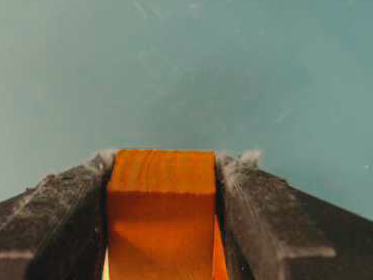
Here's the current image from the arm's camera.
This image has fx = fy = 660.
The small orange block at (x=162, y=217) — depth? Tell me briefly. 13.2 cm from the camera.
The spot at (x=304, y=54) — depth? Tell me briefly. 28.9 cm from the camera.
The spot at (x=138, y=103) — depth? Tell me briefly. 29.6 cm from the camera.
